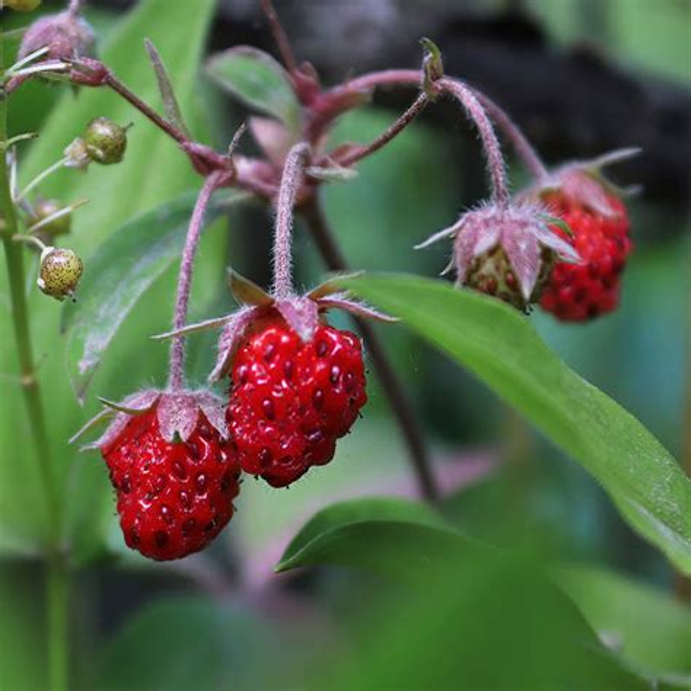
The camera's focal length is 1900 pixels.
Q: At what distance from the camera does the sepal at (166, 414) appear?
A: 0.146 m
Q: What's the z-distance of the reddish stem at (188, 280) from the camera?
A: 0.147 m
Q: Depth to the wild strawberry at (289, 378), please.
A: 0.140 m
